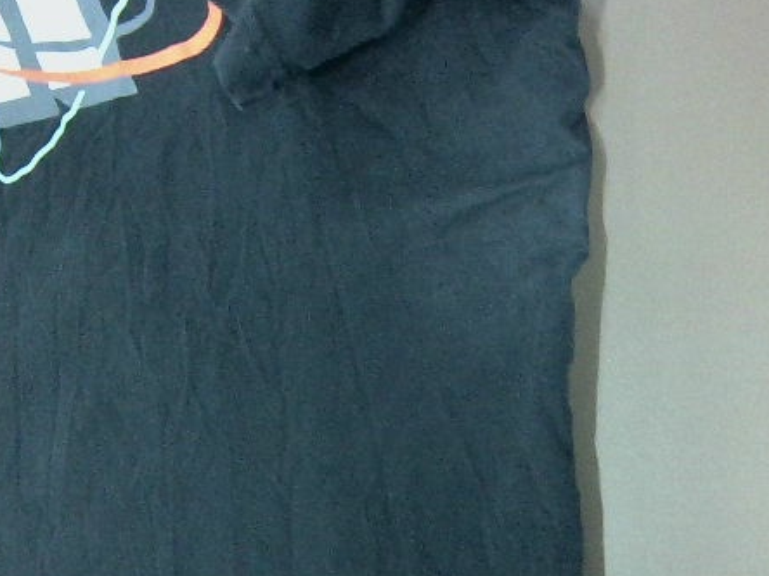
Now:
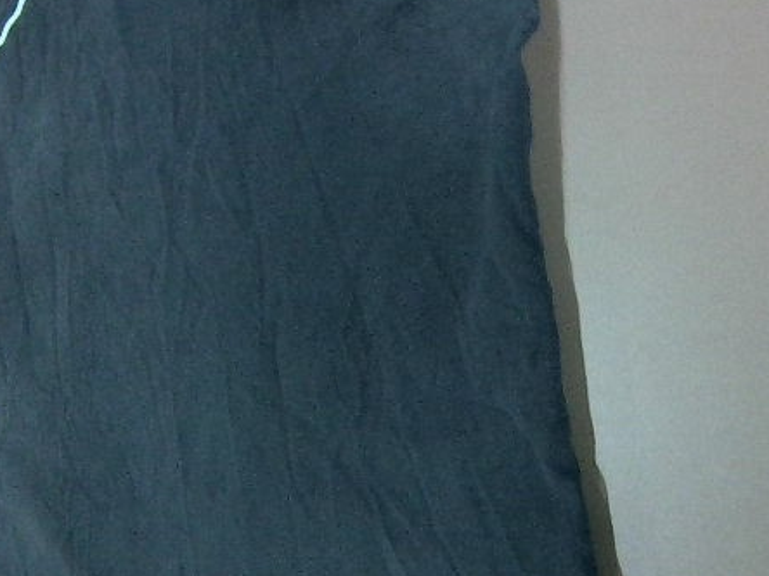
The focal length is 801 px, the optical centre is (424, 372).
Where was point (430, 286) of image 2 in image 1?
[458, 474]
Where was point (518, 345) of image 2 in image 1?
[541, 542]
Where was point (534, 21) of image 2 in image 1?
[584, 254]
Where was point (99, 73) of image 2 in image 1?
[134, 215]
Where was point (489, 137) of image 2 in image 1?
[528, 346]
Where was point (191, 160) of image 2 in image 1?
[223, 315]
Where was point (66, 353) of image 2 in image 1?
[60, 482]
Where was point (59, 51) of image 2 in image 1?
[93, 185]
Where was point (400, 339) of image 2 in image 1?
[424, 520]
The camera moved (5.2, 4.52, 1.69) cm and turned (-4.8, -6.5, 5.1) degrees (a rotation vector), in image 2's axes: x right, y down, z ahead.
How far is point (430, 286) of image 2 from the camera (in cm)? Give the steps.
In image 1: (458, 474)
Lens distortion: small
Without the rotation = (458, 474) rotated by (4.8, 6.5, -5.1) degrees = (555, 400)
Shift in x = 555 − 430 = 125 px
Pixels from centre = 555 − 424 = 131 px
Depth = (focal length × move right − pixels from centre × move ahead) ÷ shift = (801 × 5.2 − 131 × 1.69) ÷ 125 = (4165.2 − 221.39) ÷ 125 = 3943.81 ÷ 125 = 31.6 cm
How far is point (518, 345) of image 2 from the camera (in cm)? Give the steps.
In image 1: (541, 542)
Lens distortion: small
Without the rotation = (541, 542) rotated by (4.8, 6.5, -5.1) degrees = (645, 461)
Shift in x = 645 − 518 = 127 px
Pixels from centre = 645 − 424 = 221 px
Depth = (focal length × move right − pixels from centre × move ahead) ÷ shift = (801 × 5.2 − 221 × 1.69) ÷ 127 = (4165.2 − 373.49) ÷ 127 = 3791.71 ÷ 127 = 29.9 cm
